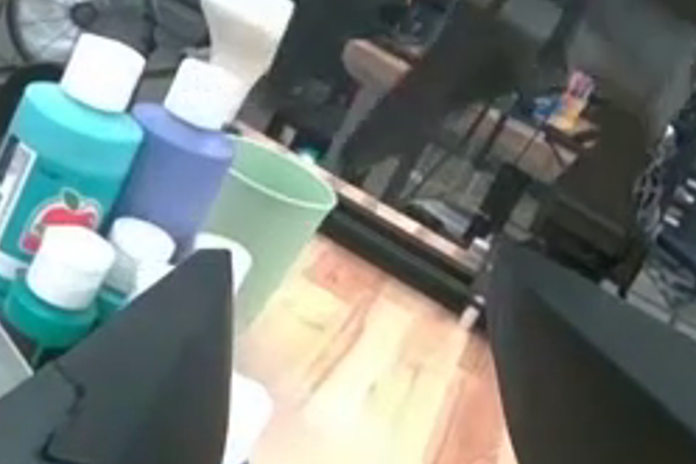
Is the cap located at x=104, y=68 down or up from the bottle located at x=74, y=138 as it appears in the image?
up
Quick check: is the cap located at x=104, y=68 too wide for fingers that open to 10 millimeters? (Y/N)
Y
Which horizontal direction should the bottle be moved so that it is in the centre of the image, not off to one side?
right
